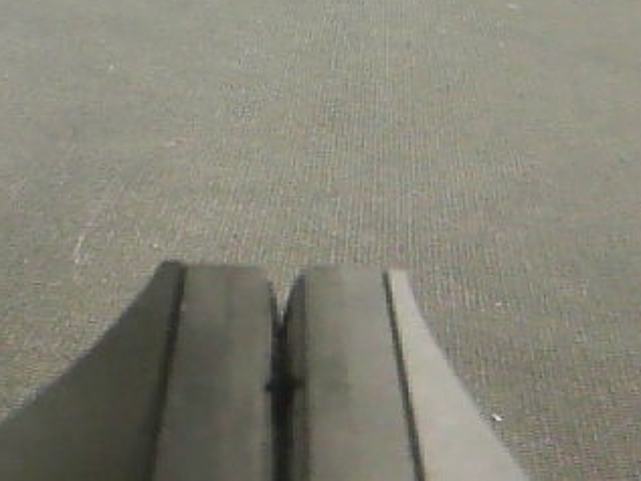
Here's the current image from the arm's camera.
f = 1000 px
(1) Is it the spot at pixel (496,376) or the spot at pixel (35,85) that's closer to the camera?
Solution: The spot at pixel (496,376).
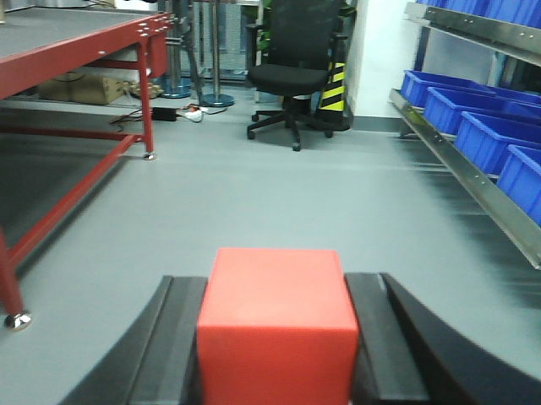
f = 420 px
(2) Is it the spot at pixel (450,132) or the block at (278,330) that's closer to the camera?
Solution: The block at (278,330).
